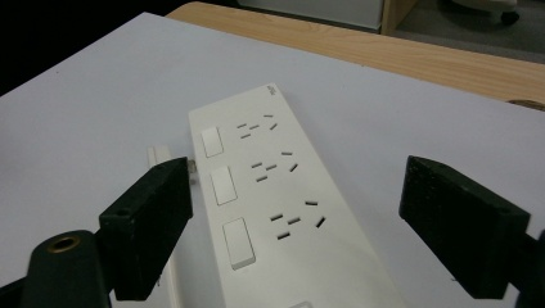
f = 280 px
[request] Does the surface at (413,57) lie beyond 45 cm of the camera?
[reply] No.
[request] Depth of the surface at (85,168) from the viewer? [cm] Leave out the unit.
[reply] 26.4
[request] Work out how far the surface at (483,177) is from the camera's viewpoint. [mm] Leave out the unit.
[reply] 192
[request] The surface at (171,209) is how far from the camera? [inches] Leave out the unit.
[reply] 3.3
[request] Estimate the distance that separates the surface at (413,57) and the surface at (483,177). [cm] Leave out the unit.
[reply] 18.1
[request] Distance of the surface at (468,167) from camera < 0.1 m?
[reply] No.
